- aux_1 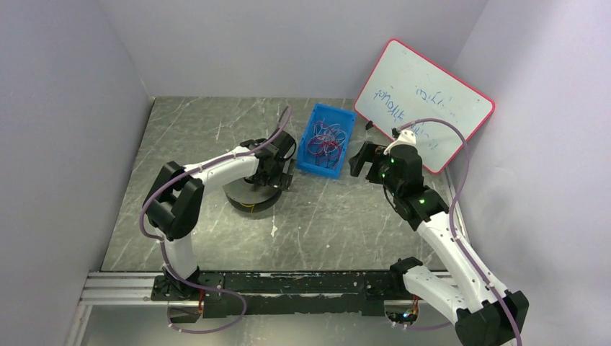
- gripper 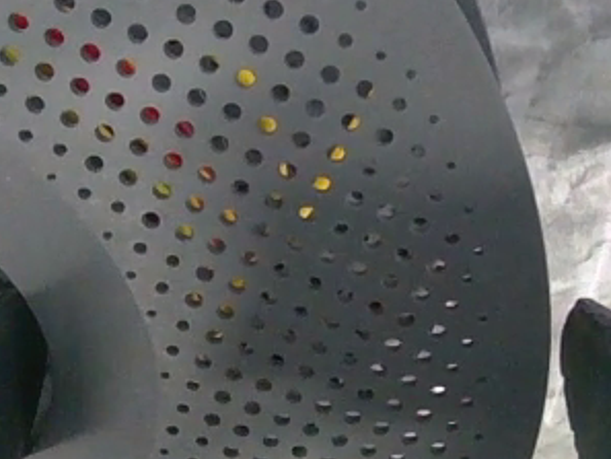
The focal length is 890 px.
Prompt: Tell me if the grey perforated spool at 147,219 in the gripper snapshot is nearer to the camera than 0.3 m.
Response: yes

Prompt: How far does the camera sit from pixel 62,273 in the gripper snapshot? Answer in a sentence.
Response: Pixel 62,273 in the gripper snapshot sits about 0.124 m away.

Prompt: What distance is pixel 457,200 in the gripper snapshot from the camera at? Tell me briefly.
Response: 0.112 m or so.

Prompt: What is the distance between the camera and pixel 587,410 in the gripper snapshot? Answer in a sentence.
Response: I'd estimate 0.129 m.

